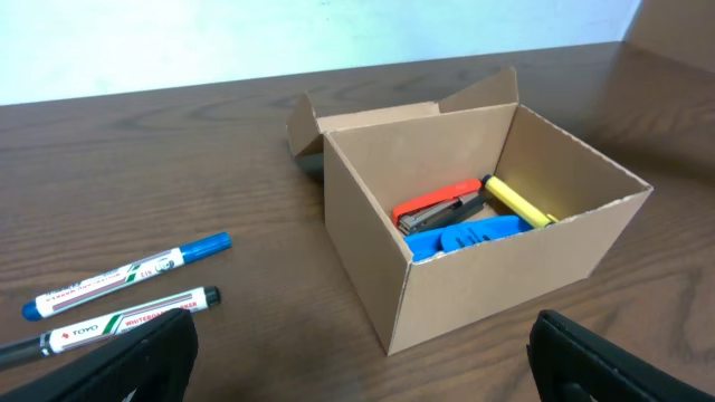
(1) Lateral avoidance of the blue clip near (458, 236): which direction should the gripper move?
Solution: Left
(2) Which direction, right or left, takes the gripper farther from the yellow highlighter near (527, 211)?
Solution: Left
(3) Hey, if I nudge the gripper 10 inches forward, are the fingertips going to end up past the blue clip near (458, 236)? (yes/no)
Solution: Yes
